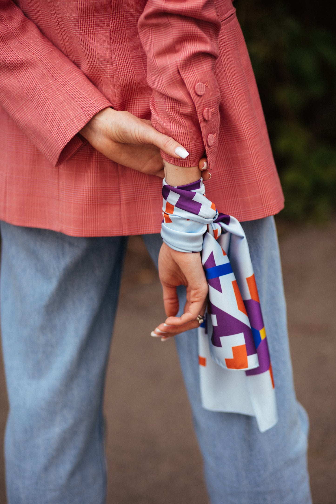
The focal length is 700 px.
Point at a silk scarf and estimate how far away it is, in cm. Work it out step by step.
Position in the image: (225, 305)
Endpoints: (191, 184), (260, 430)
Span in the image = √((260 - 191)² + (430 - 184)²) = 255 px
True span ≈ 38.0 cm
Distance = focal length × true span / span in the image = 700 × 38.0 / 255 = 104.3 cm
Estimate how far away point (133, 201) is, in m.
1.069
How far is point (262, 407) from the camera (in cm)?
110.5
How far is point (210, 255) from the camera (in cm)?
99.3
